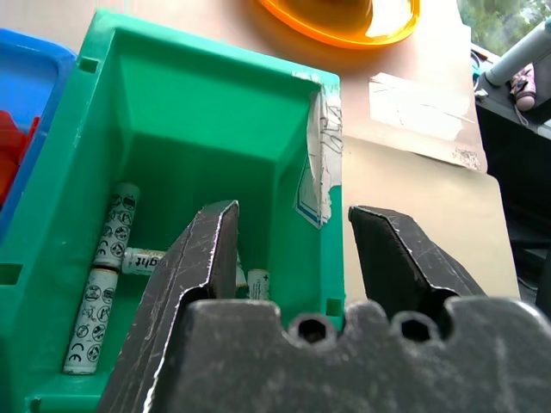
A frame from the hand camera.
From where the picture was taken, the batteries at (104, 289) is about 15.7 cm away.
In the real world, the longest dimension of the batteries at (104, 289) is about 4.5 cm.
